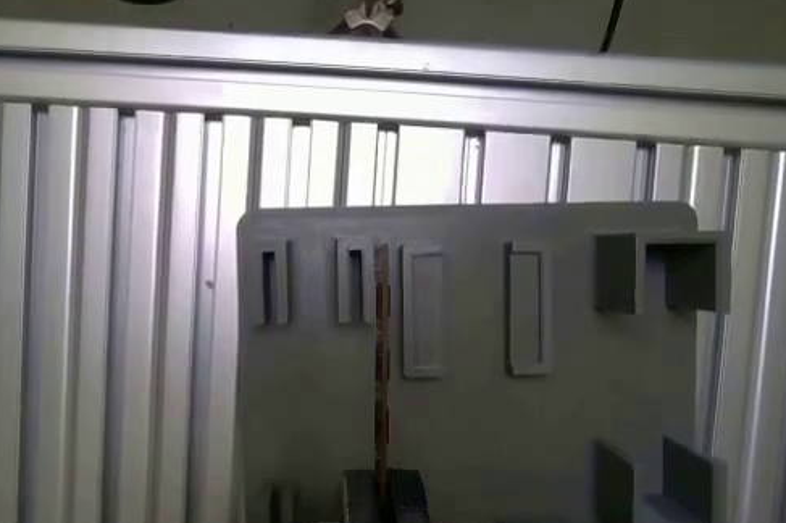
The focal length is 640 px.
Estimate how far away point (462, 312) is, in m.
0.284
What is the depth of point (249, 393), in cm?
28.9
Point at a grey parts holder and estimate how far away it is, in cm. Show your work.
Location: (543, 320)
Edge pixels: (237, 389), (693, 393)
Apparent size = √((693 − 237)² + (393 − 389)²) = 456 px
Real size ≈ 20.7 cm
Depth = focal length × real size / apparent size = 640 × 20.7 / 456 = 29.1 cm
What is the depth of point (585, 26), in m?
1.050
